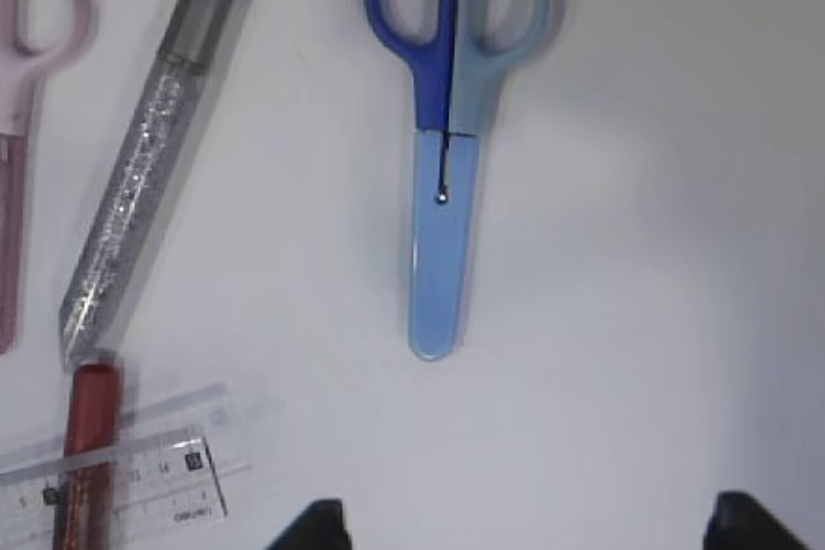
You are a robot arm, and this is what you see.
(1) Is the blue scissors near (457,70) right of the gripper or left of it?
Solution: left
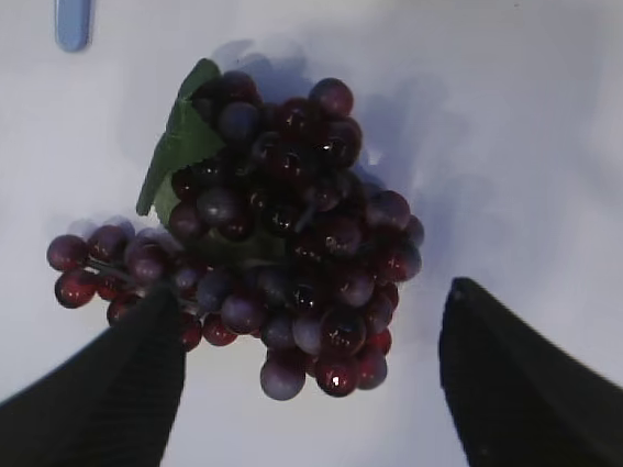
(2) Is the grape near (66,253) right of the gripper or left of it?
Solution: left
